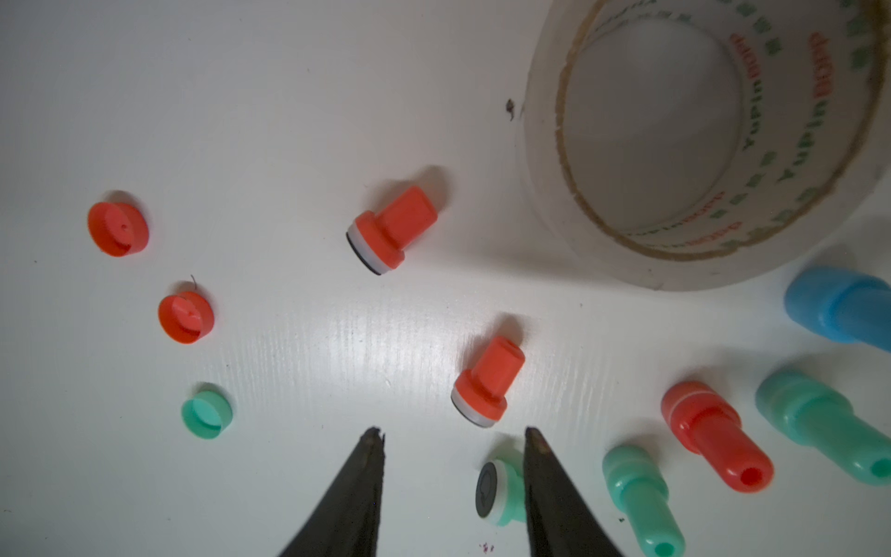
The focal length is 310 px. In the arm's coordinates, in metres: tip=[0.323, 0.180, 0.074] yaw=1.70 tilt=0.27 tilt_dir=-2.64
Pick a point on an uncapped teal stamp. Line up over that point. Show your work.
Uncapped teal stamp: pixel (499, 486)
Spot straight below the gripper: (467, 350)
Gap right in the picture ~ 0.018 m
Gap up in the picture ~ -0.059 m
Picture right, in the arm's axes = (cos(yaw), sin(yaw)) = (cos(1.70), sin(1.70)) = (-0.129, 0.992)
Picture up, in the arm's axes = (-sin(yaw), cos(yaw)) = (-0.992, -0.129)
Move = gap right * picture right + gap up * picture up = 0.018 * (-0.129, 0.992) + (-0.059) * (-0.992, -0.129) = (0.056, 0.025) m
Target = tip + move = (0.323, 0.180) + (0.056, 0.025) = (0.379, 0.205) m
Length of the move = sqrt(0.056**2 + 0.025**2) = 0.061 m
Lined up to begin with (within 0.02 m)? 0.061 >= 0.02, so no
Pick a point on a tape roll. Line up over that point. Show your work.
Tape roll: pixel (699, 144)
Spot straight below the gripper: (467, 350)
Gap right in the picture ~ 0.093 m
Gap up in the picture ~ 0.092 m
Picture right, in the arm's axes = (cos(yaw), sin(yaw)) = (cos(1.70), sin(1.70)) = (-0.129, 0.992)
Picture up, in the arm's axes = (-sin(yaw), cos(yaw)) = (-0.992, -0.129)
Move = gap right * picture right + gap up * picture up = 0.093 * (-0.129, 0.992) + 0.092 * (-0.992, -0.129) = (-0.103, 0.080) m
Target = tip + move = (0.323, 0.180) + (-0.103, 0.080) = (0.220, 0.260) m
Length of the move = sqrt((-0.103)**2 + 0.080**2) = 0.130 m
Lined up to begin with (within 0.02 m)? 0.130 >= 0.02, so no
